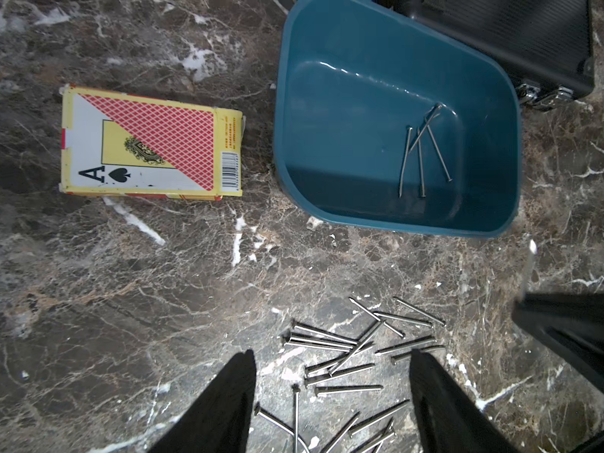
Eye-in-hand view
The card box has a depth from the camera of 7.1 inches.
The span of the card box from edge to edge is 2.6 inches.
